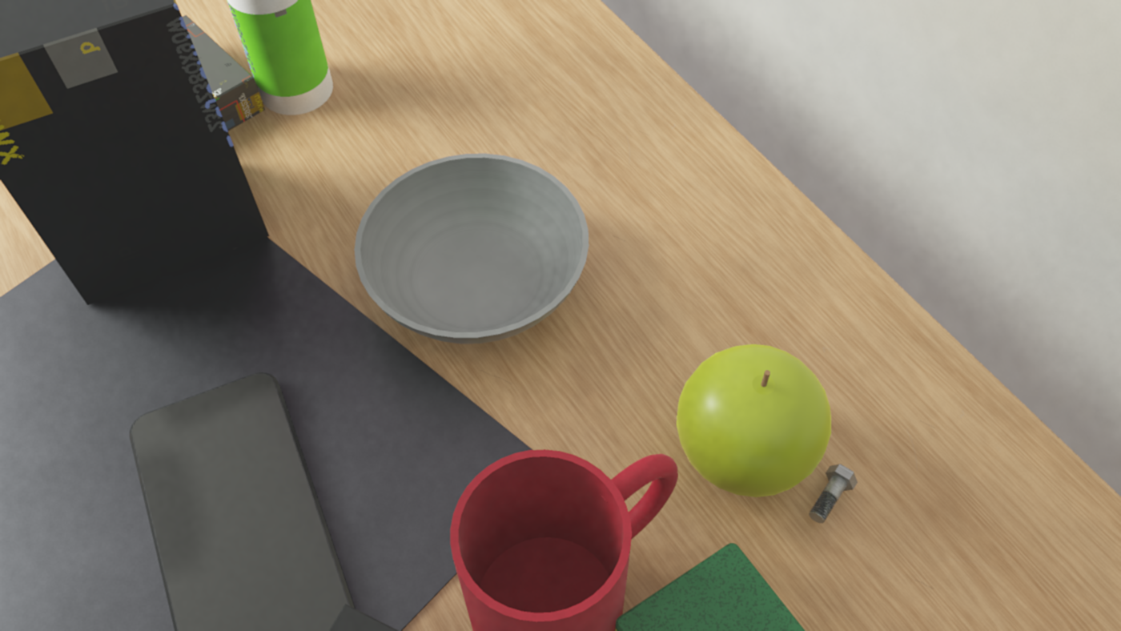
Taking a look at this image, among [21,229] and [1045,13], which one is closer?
[1045,13]

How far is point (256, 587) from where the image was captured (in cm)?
44.3

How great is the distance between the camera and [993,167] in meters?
0.605

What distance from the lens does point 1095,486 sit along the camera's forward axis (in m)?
0.476

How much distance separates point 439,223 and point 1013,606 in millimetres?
339

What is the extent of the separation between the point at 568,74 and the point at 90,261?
0.979 feet

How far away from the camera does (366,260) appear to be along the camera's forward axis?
0.519 meters

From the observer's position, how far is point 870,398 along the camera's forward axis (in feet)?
1.652

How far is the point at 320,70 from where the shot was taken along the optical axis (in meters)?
0.607

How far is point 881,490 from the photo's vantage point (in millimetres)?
476

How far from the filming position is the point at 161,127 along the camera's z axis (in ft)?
1.561

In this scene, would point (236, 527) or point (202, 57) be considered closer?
point (236, 527)

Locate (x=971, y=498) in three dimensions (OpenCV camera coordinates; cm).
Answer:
(19.1, 8.5, 47.3)

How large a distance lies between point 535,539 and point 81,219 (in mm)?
269

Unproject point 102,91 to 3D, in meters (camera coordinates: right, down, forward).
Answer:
(-0.202, -0.098, 0.447)

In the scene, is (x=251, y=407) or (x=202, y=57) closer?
(x=251, y=407)

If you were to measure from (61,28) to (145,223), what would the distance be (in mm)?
116
